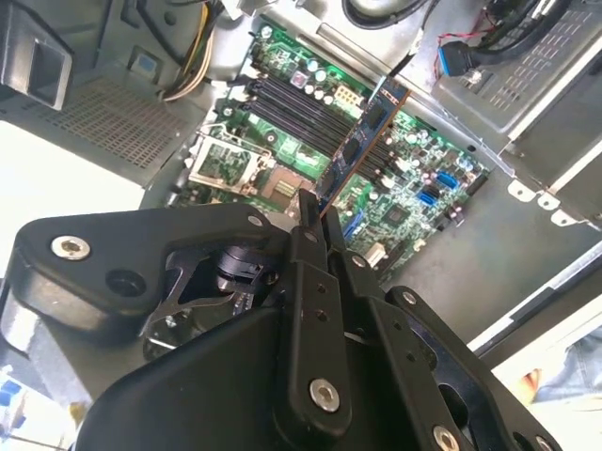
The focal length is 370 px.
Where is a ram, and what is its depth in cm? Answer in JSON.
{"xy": [362, 141], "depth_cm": 13.8}
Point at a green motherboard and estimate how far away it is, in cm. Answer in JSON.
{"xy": [414, 201], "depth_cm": 36.6}
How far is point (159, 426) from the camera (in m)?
0.05
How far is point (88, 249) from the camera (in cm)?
7.1
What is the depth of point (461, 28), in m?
0.29
